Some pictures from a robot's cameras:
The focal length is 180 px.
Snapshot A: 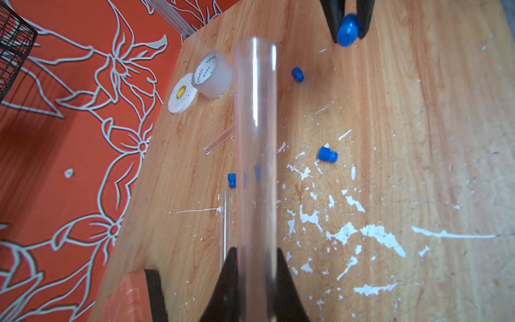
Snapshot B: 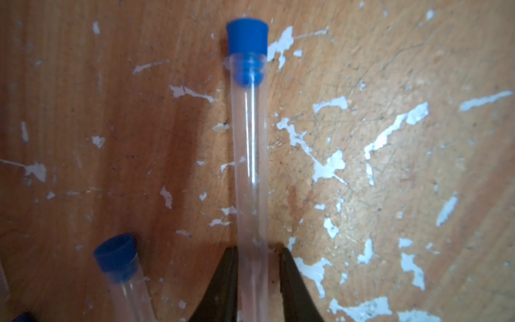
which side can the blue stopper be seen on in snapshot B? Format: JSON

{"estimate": "left"}

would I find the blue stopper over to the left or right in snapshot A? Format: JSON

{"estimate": "right"}

